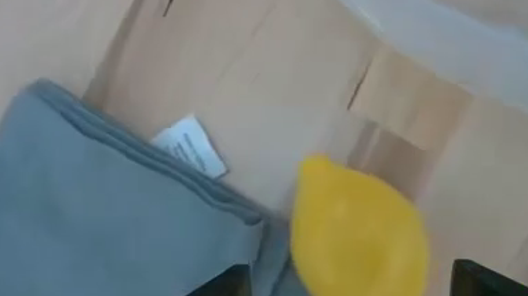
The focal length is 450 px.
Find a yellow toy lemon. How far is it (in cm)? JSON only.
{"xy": [360, 242], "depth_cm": 13.0}
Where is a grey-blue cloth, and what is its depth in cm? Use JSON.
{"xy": [97, 229], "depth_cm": 16.0}
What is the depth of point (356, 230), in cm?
13.0
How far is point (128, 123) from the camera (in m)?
0.170
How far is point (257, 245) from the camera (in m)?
0.155
